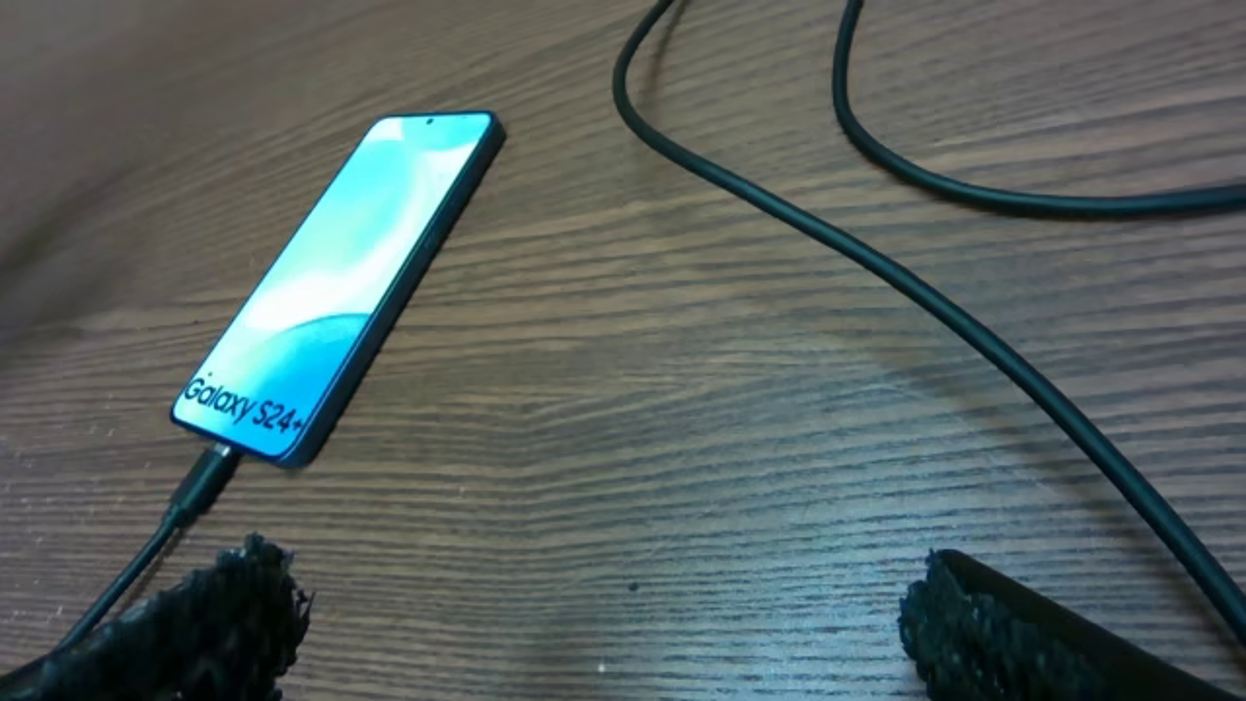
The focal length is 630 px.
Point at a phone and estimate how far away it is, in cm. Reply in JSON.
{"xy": [261, 400], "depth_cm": 21.6}
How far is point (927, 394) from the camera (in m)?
0.148
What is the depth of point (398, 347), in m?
0.218
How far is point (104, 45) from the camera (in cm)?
55.3
